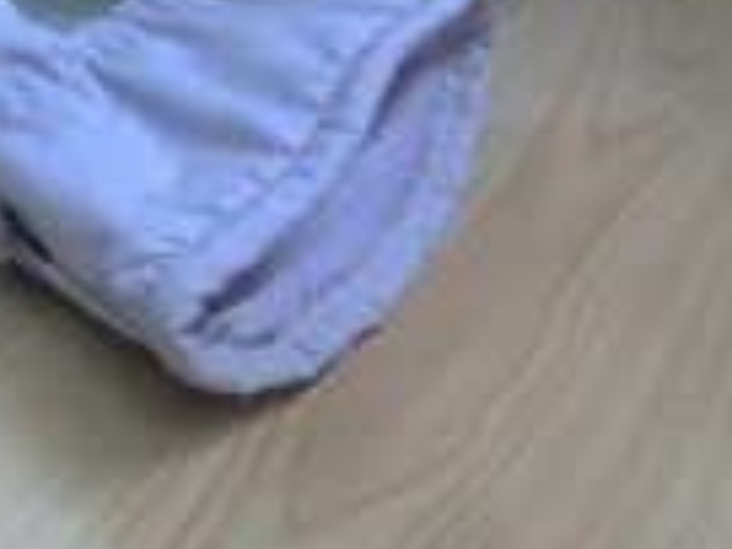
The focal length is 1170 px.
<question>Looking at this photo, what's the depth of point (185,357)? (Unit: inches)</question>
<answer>6.5</answer>
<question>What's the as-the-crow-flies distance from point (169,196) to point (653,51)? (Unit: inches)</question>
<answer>6.6</answer>
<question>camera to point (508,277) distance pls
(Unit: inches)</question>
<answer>8.8</answer>
